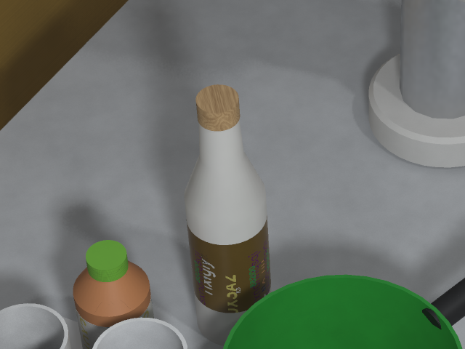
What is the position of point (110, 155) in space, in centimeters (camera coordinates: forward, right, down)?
(147.5, -10.6, -1.6)

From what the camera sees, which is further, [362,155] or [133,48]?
[133,48]

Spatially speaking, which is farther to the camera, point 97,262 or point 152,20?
point 152,20

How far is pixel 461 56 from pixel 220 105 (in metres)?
0.299

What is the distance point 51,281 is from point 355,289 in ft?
0.901

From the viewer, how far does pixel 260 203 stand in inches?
48.25

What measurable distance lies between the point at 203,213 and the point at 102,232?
8.30 inches

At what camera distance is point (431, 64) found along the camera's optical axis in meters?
1.396

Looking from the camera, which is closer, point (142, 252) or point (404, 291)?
point (404, 291)

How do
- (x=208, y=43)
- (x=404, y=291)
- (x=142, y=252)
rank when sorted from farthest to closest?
1. (x=208, y=43)
2. (x=142, y=252)
3. (x=404, y=291)

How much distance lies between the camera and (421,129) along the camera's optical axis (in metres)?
1.427

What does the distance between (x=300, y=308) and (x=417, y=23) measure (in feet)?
0.912

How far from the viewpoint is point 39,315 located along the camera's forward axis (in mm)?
1248

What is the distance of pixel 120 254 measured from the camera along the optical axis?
122.7 cm

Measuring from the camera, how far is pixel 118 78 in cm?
154.9

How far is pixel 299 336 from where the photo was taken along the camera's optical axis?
1.262 metres

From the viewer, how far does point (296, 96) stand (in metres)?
1.518

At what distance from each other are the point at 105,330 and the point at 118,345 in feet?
0.069

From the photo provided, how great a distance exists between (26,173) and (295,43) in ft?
0.940

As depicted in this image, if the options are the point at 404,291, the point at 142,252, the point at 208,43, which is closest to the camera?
the point at 404,291

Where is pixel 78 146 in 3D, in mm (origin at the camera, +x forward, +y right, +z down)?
(1486, -135, -25)

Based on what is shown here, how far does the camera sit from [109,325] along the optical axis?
48.74 inches

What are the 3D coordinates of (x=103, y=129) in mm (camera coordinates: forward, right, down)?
(1501, -115, -40)
